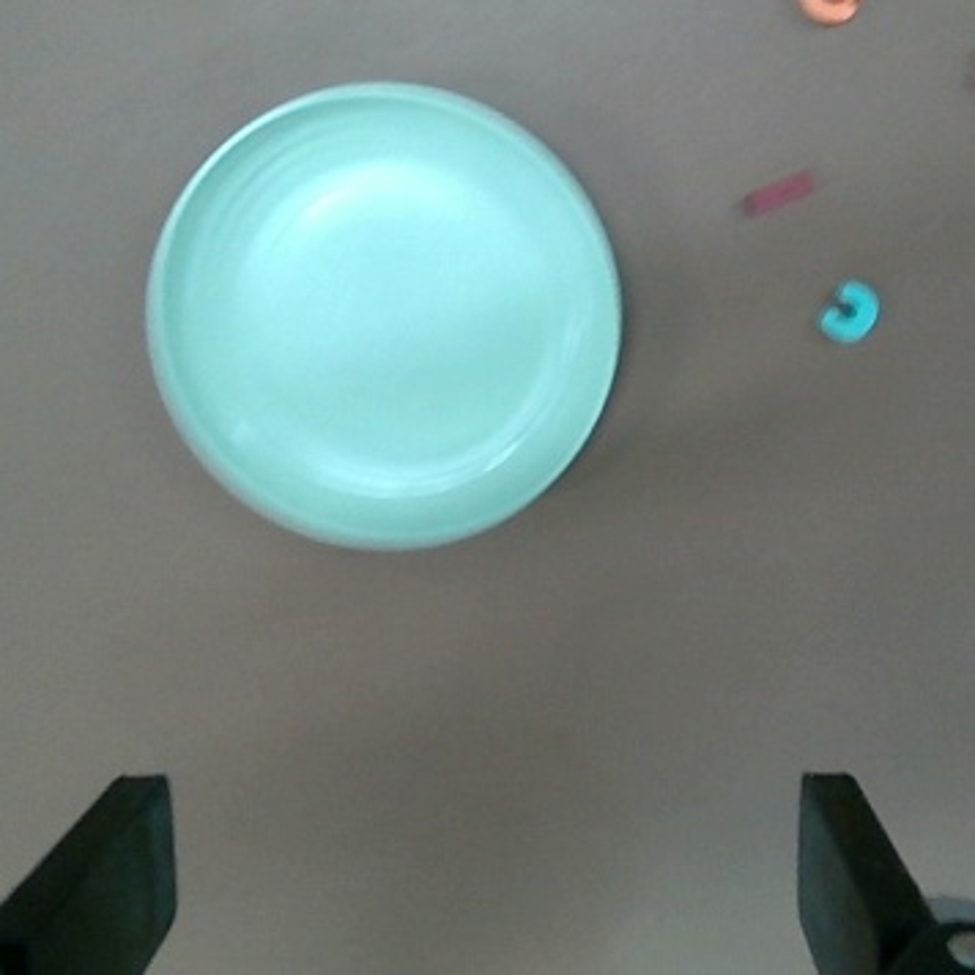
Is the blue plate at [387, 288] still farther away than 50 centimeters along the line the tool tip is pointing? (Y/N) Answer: N.
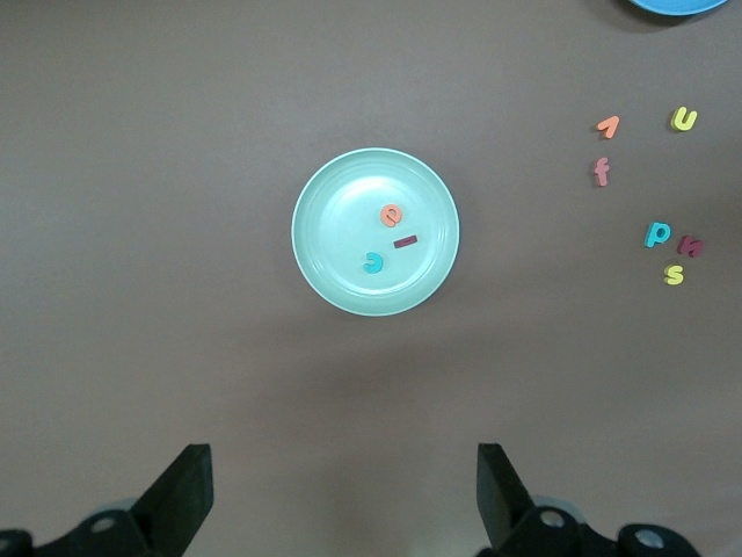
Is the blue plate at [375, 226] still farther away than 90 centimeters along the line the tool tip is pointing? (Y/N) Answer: N.
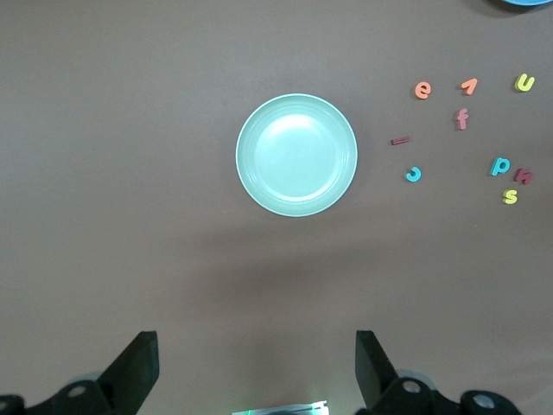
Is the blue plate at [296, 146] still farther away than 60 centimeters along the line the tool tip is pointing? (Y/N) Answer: N.
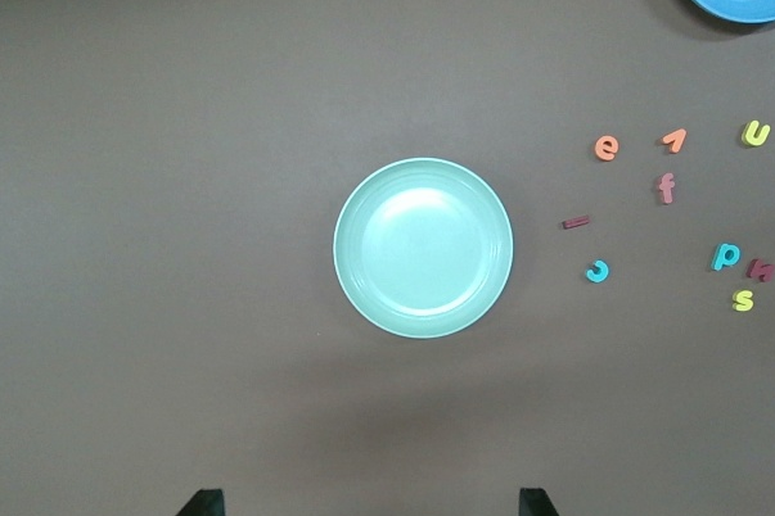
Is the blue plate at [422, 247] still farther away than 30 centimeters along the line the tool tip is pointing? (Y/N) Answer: Y.
